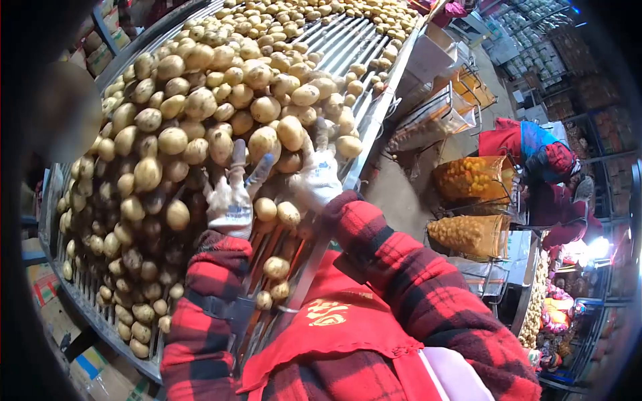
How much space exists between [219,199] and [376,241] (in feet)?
0.858

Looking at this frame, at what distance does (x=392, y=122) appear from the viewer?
1.472m

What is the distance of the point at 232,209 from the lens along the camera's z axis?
0.990 feet

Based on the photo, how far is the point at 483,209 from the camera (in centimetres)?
144.6

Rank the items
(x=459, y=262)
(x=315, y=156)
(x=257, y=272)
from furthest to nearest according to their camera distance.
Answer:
(x=459, y=262), (x=257, y=272), (x=315, y=156)

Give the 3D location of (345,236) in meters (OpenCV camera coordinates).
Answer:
(0.021, 0.039, 0.335)

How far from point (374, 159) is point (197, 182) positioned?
1369mm

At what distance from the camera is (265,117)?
0.319m

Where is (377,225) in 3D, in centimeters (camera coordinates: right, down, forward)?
(7.4, 2.1, 33.3)

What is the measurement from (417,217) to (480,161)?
718 mm

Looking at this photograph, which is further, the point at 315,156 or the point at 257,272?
the point at 257,272

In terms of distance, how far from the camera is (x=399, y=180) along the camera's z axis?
1.534 meters

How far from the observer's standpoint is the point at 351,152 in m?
0.414

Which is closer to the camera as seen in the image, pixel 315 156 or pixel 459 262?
pixel 315 156

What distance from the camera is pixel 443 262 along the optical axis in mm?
271

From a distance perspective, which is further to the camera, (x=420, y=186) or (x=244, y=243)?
(x=420, y=186)

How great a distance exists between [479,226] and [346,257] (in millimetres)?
1255

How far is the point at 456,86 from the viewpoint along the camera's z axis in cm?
192.2

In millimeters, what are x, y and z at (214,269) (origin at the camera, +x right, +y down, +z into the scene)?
(-177, 85, 266)

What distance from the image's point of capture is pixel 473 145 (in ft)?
7.241

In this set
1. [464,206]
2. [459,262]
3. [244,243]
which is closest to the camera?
[244,243]

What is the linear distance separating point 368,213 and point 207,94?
1.085 feet

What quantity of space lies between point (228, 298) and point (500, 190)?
71.72 inches
